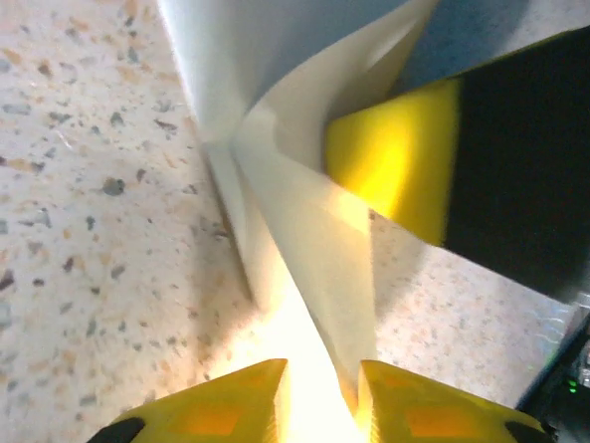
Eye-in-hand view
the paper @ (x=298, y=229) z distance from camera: 10 cm
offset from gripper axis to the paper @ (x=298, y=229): 1 cm left and 3 cm up
